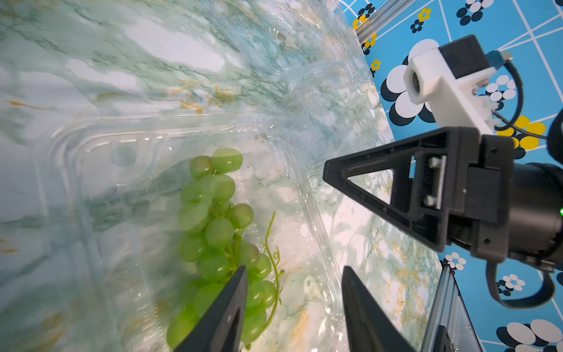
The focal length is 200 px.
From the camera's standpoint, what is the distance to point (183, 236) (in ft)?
0.491

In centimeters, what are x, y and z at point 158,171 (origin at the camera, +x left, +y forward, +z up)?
(10.2, 15.1, -0.4)

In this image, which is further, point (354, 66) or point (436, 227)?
point (354, 66)

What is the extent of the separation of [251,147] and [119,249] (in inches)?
5.26

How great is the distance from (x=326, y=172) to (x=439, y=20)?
27.04 inches

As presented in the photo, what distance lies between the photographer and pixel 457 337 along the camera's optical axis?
451 mm

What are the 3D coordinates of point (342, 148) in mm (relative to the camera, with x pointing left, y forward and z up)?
(-92, 357, 29)

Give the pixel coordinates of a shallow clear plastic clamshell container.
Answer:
(146,135)

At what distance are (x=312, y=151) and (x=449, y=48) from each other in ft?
0.592

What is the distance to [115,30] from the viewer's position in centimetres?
15.9

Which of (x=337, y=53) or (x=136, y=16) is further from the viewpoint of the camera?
(x=337, y=53)

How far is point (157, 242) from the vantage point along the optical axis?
0.139 m

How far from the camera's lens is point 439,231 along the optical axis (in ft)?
0.360

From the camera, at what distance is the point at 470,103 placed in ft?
0.469

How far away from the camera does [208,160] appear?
6.17 inches

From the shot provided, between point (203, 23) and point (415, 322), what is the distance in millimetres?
543

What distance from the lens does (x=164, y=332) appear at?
0.128 meters

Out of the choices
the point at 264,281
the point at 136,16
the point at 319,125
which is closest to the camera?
the point at 264,281
